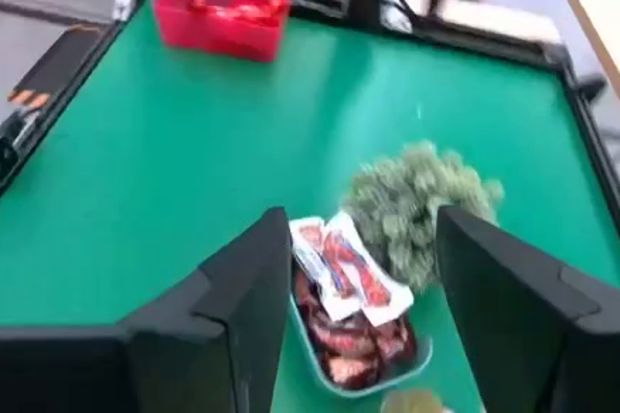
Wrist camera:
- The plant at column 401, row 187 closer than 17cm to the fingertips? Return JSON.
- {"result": false}
